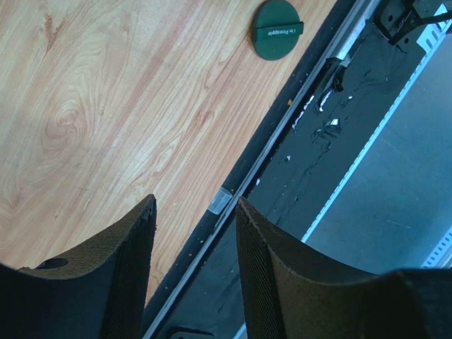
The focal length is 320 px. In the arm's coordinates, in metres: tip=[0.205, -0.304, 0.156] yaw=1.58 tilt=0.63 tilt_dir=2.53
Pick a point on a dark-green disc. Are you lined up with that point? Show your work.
Dark-green disc: at (277, 32)
Spot straight below the gripper: (129, 125)
Offset right in the image ≈ 0.134 m
Offset up in the image ≈ 0.076 m
Image right, in the arm's axes = (cos(yaw), sin(yaw)) = (cos(1.58), sin(1.58)) = (-0.009, 1.000)
Image up, in the arm's axes = (-sin(yaw), cos(yaw)) = (-1.000, -0.009)
Move = offset right × image right + offset up × image up = 0.134 × (-0.009, 1.000) + 0.076 × (-1.000, -0.009) = (-0.077, 0.133) m
Goal = tip + move = (0.205, -0.304) + (-0.077, 0.133) = (0.128, -0.171) m
Distance to move = √((-0.077)² + 0.133²) = 0.154 m
Lined up (within 0.02 m)? 0.154 ≥ 0.02, so no
